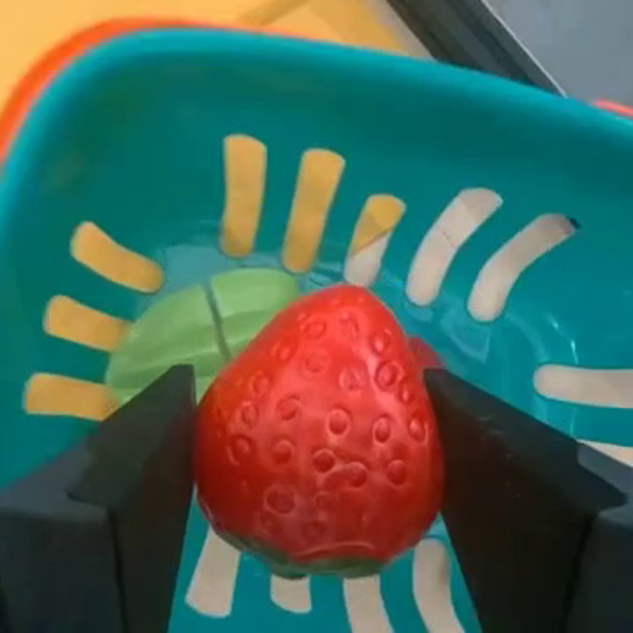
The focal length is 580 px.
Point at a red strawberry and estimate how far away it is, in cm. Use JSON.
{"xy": [320, 433], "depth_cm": 8.7}
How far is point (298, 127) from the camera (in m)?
0.179
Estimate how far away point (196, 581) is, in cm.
22.1
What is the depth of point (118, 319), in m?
0.226
